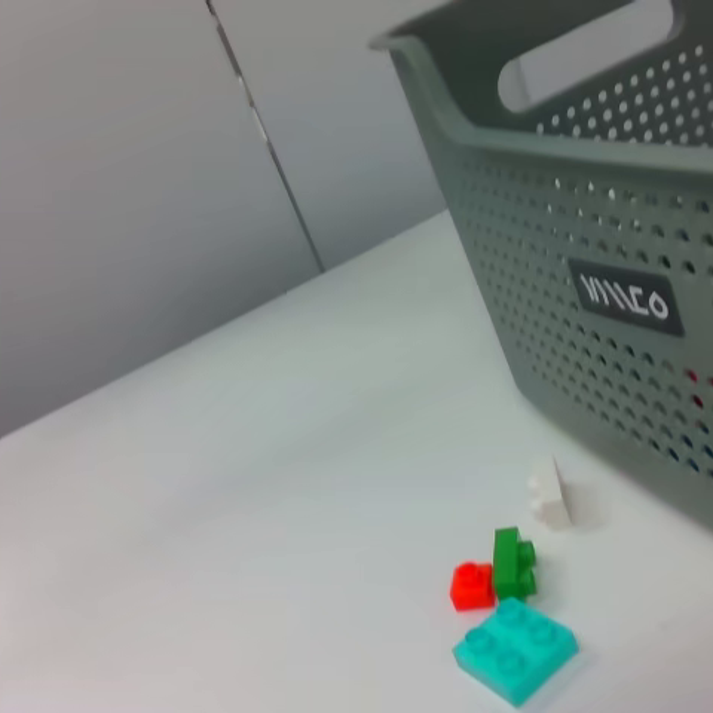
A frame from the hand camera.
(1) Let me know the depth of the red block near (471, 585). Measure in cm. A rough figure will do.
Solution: Around 35 centimetres.
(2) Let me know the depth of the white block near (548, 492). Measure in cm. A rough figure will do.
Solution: Around 37 centimetres.
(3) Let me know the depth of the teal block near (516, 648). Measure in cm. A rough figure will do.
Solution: Around 31 centimetres.
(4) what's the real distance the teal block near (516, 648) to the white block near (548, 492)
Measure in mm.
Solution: 77 millimetres
